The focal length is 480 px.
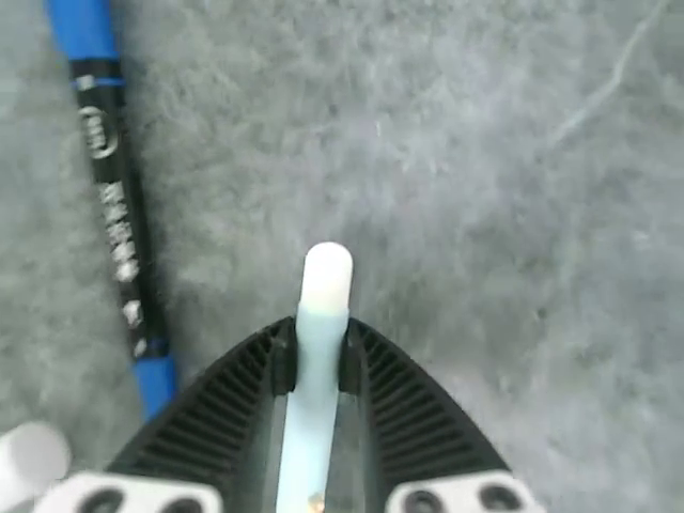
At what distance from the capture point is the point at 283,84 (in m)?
0.117

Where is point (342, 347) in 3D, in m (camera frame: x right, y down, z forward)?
(-0.002, 0.024, 0.126)

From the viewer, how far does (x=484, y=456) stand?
0.085 metres

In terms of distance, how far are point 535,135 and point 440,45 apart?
3.1cm

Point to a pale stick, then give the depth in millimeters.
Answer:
(325, 283), 126 millimeters

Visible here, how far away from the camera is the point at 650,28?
110 millimetres

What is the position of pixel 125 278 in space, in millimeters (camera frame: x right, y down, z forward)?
(-58, 5, 125)

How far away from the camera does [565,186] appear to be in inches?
4.72

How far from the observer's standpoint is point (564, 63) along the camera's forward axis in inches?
4.44

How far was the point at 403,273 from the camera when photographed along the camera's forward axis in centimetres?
12.8

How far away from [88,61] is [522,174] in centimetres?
10.7

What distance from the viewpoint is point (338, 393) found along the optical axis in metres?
0.129

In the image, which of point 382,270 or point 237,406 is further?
point 382,270

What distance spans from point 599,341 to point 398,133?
0.077 m

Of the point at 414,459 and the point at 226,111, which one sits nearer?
the point at 414,459

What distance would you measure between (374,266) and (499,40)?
6.2cm

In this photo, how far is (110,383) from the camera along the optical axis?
14.1 cm
